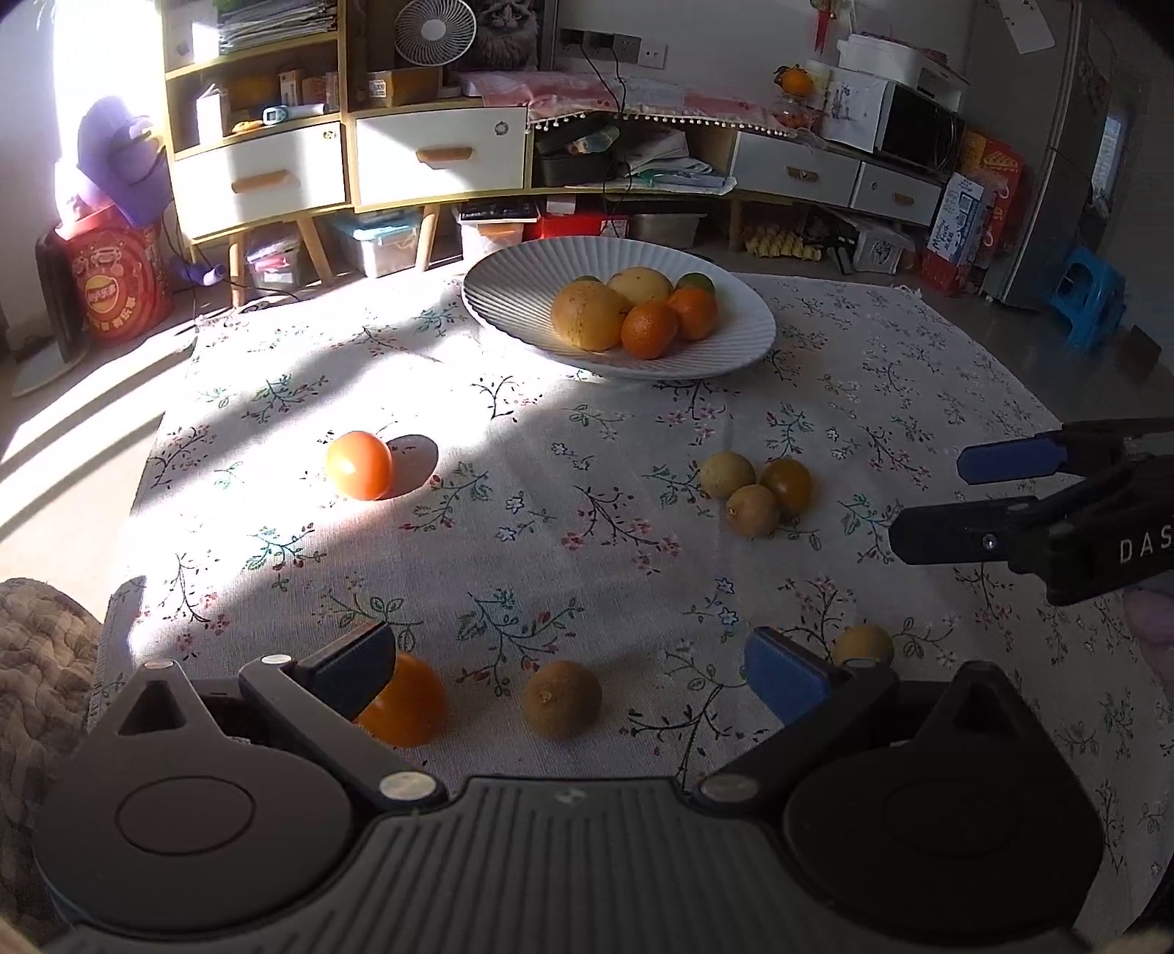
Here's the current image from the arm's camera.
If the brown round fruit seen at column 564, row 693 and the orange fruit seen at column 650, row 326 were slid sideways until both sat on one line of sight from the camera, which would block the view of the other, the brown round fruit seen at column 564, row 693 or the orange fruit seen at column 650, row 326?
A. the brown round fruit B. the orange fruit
A.
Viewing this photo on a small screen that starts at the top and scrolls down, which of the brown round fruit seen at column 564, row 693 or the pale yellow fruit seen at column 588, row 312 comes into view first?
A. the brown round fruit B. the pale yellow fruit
B.
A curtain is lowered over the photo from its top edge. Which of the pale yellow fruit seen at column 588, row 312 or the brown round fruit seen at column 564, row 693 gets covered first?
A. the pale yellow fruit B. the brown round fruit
A.
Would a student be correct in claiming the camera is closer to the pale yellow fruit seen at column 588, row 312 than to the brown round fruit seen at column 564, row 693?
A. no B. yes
A.
